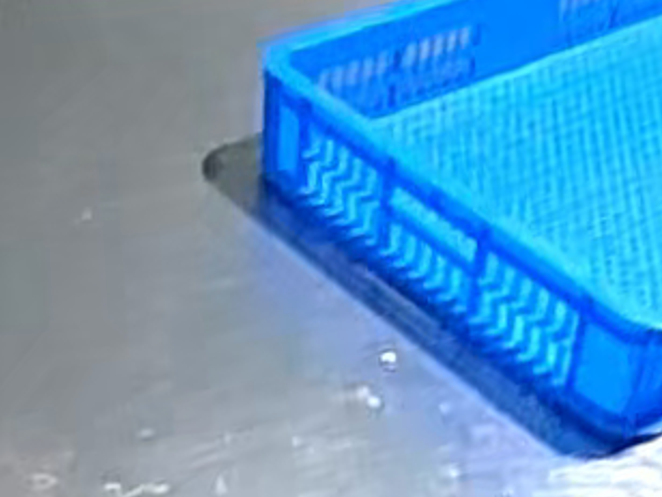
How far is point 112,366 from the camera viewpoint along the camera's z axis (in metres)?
1.006

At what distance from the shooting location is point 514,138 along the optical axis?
1309 millimetres

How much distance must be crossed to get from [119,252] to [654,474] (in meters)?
0.422

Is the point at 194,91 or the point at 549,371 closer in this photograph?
the point at 549,371

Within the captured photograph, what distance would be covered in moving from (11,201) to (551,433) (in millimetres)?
456

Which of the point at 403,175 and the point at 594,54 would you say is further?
the point at 594,54

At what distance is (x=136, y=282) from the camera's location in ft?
3.643

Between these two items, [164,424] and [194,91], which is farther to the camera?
[194,91]

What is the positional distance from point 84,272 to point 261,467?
9.30 inches

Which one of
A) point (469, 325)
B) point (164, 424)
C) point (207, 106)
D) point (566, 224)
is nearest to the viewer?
point (164, 424)

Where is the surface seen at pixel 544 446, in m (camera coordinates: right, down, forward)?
(0.141, 0.130, 0.995)

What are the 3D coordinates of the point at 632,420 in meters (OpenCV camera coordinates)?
(0.200, 0.114, 0.999)

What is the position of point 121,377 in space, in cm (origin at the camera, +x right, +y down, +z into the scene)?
(-13.4, 8.3, 99.3)

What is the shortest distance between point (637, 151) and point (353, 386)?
1.381 feet

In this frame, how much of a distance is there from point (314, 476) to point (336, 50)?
1.370 feet

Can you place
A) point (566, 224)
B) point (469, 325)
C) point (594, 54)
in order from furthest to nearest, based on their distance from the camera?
point (594, 54) → point (566, 224) → point (469, 325)

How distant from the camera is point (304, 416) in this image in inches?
38.91

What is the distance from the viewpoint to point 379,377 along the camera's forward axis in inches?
40.46

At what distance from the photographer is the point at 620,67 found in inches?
55.52

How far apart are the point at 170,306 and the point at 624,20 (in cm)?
60.2

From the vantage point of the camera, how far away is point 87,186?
1.214 m

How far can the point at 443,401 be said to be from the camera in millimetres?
1016

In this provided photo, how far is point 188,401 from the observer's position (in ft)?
3.229
